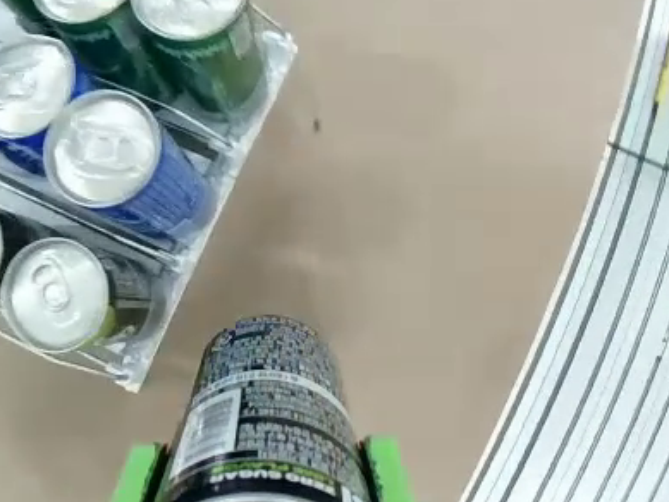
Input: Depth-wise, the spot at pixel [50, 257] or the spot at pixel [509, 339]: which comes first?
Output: The spot at pixel [50, 257] is the nearer one.
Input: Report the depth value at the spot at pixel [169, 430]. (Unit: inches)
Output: I'd say 14.7 inches.
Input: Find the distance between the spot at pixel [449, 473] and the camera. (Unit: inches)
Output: Maybe 14.9 inches.
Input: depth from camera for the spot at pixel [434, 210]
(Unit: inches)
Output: Looks like 15.6 inches.
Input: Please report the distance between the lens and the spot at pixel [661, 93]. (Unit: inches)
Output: Maybe 22.0 inches.
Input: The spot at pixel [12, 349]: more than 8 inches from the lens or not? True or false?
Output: True
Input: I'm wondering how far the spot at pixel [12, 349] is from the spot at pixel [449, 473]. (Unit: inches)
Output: Estimated: 11.9 inches.
